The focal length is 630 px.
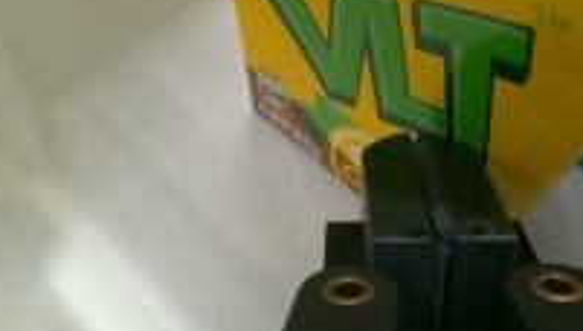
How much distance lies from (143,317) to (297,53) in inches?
2.92

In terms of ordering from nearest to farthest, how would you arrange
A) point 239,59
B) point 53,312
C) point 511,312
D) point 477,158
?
1. point 511,312
2. point 477,158
3. point 53,312
4. point 239,59

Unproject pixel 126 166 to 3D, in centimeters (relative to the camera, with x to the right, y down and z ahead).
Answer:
(-3.9, 0.0, 15.6)

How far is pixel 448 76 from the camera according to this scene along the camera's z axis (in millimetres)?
79

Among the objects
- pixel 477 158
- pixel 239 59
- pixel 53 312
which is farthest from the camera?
pixel 239 59

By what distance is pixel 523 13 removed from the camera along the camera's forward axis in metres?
0.063

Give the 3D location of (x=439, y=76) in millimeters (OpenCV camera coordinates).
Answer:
(19, -11, 80)

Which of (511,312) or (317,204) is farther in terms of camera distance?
(317,204)

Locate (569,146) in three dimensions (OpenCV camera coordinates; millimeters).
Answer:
(34, -2, 74)

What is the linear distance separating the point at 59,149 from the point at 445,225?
108 mm

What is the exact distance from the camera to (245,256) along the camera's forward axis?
0.148 metres

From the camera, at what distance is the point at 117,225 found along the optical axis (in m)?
0.151

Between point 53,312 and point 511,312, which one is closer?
point 511,312

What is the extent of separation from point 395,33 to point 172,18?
9.9 centimetres

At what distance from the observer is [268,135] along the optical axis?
159 millimetres

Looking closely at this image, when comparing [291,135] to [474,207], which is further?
[291,135]

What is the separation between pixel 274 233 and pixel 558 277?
0.285 ft

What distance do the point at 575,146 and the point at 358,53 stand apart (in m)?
0.032

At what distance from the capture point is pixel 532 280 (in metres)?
0.069

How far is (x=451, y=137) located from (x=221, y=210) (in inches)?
2.97

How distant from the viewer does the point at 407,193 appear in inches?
3.29

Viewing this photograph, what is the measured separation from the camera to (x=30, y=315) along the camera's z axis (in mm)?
137

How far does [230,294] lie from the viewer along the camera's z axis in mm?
145
